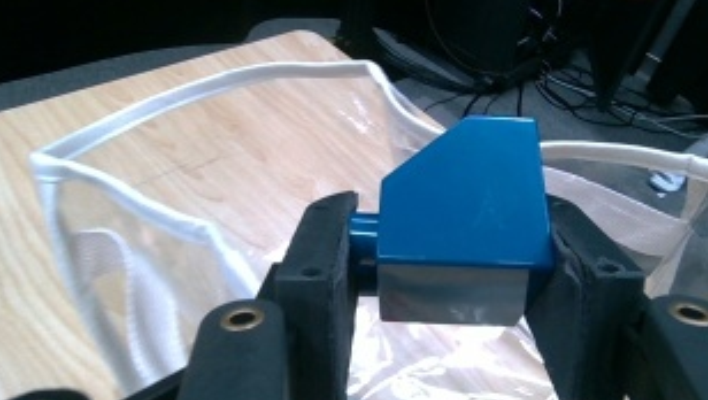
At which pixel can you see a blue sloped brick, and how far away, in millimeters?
(467,217), 89 millimeters

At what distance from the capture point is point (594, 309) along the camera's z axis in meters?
0.070

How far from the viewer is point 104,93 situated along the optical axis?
51.7 centimetres

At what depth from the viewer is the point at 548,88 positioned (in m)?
1.808

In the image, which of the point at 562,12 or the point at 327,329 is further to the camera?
the point at 562,12

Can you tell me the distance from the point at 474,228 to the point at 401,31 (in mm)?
1710

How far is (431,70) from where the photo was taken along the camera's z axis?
1.700 metres

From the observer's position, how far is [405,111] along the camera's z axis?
9.23 inches

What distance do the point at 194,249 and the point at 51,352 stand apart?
0.211m

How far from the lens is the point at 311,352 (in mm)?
74

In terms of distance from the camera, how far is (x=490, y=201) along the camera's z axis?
3.55 inches

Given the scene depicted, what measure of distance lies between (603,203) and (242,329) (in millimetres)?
238

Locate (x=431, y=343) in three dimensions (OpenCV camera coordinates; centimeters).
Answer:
(5.6, 10.3, 35.7)

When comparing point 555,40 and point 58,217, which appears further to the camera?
point 555,40

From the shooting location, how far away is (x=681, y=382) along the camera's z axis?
0.054 metres

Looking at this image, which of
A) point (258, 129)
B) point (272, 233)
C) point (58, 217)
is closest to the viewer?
point (58, 217)

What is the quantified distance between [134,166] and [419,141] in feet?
1.014

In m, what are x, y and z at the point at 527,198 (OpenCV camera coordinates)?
(0.032, 0.000, 0.090)
